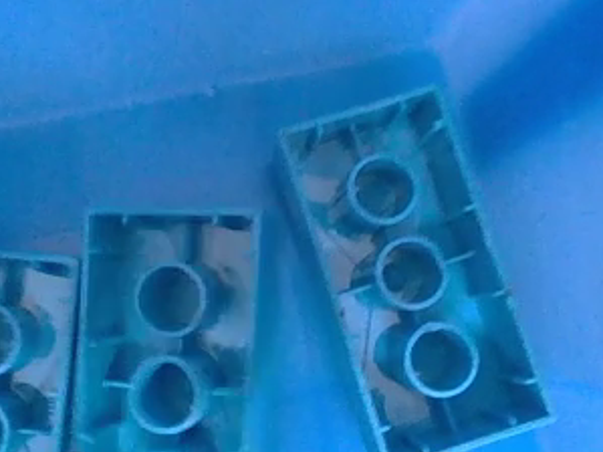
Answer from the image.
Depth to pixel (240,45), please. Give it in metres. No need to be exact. 0.14
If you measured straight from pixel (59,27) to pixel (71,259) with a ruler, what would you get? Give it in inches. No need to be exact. 2
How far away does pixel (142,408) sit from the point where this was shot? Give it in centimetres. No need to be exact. 14
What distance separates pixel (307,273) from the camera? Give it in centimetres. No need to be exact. 16
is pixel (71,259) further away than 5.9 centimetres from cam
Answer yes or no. yes
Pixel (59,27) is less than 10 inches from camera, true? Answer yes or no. yes
